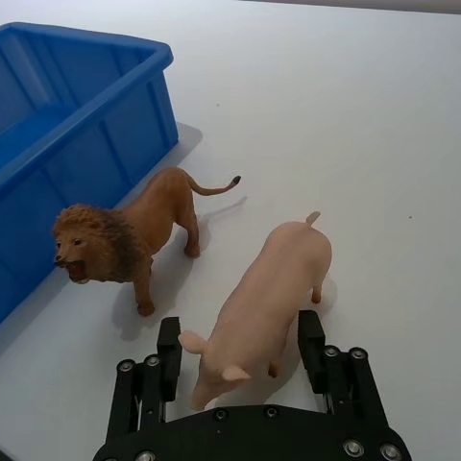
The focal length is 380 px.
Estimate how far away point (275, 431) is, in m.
0.109
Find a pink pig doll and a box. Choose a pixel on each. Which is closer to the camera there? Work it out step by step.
Pink pig doll: at (269, 289), depth ≈ 15.7 cm
Box: at (20, 163), depth ≈ 18.4 cm
Comparison: 15.7 < 18.4
Closer: pink pig doll
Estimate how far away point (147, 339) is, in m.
0.196
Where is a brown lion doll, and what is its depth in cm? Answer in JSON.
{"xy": [130, 231], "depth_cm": 17.0}
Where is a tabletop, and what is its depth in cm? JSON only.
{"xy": [403, 144], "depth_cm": 26.6}
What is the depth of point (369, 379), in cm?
14.1
